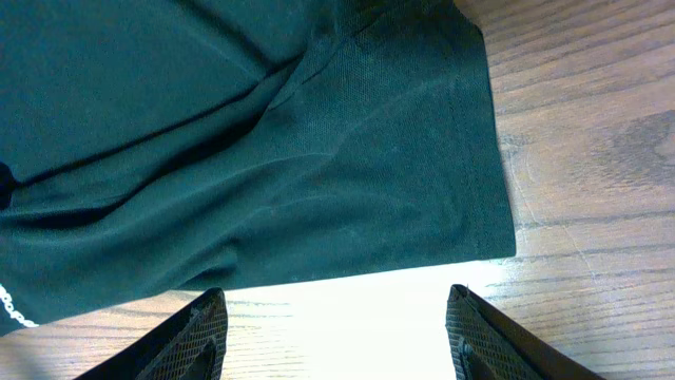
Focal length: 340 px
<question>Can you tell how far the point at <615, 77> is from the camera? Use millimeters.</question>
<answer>163 millimeters</answer>
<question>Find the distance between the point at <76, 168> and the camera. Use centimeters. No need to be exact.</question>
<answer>26 centimeters</answer>
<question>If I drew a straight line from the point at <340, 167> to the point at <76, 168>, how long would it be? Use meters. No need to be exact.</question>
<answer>0.20 meters</answer>
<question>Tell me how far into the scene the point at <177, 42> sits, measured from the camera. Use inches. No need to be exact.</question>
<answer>8 inches</answer>
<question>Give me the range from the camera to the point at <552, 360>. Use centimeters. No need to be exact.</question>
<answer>6 centimeters</answer>
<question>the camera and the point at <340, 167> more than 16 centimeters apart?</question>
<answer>yes</answer>
